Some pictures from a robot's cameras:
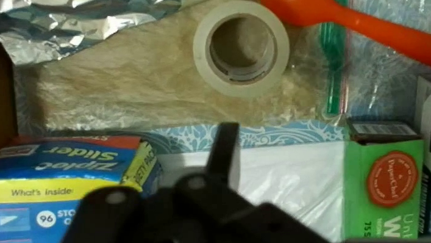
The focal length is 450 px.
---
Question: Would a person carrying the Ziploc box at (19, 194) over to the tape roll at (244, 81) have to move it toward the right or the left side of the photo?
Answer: right

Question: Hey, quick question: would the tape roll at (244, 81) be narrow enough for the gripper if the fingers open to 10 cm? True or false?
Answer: true

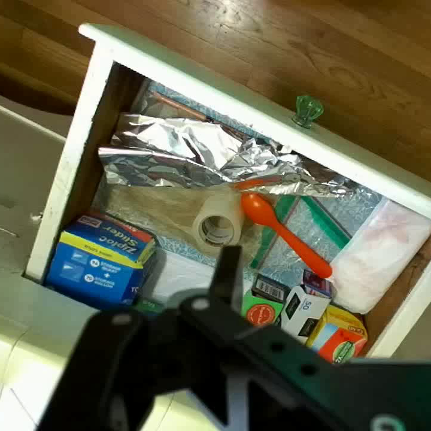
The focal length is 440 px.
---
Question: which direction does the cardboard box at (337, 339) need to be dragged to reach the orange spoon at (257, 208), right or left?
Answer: left

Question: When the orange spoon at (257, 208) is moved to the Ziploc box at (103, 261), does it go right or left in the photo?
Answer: left

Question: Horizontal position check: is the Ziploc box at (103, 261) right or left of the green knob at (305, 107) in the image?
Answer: left

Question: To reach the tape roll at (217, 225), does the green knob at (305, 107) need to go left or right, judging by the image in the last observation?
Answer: left

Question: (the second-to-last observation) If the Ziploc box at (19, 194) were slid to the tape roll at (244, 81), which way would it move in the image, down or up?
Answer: up

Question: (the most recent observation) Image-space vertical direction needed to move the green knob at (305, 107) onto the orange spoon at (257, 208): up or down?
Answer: down

